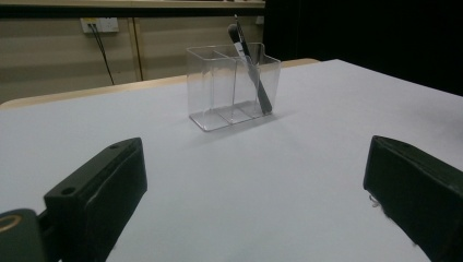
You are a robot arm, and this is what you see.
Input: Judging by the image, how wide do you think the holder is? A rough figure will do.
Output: 131 mm
